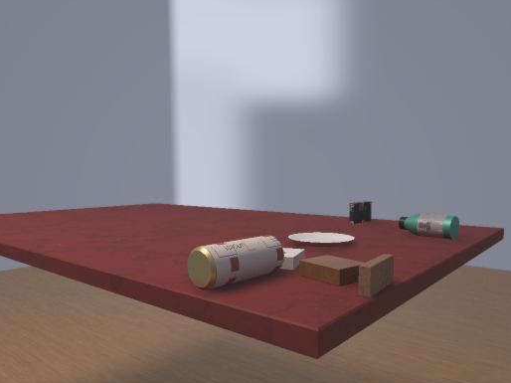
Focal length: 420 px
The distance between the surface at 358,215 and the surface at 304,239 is 35.3 cm.
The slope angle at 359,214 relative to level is 90 deg.
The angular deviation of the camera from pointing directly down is 87 deg.
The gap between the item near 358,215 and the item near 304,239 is 27.8 cm.
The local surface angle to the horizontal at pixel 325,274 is 90 deg.
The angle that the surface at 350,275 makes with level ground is 90 deg.
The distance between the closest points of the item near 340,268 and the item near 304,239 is 16.9 cm.
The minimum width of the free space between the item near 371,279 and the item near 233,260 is 12.4 cm.
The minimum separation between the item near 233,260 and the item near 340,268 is 2.1 cm.
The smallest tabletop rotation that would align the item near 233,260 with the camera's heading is 43 deg.
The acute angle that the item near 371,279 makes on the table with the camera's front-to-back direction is 35 deg.
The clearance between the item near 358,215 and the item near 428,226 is 19.2 cm.
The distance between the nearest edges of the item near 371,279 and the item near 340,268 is 1.7 cm.
